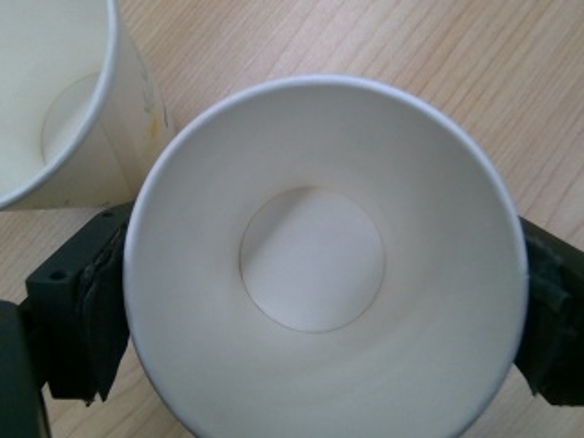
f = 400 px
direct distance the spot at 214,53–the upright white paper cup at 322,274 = 0.10m.
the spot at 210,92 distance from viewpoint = 0.16m.
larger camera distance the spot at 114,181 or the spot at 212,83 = The spot at 212,83.
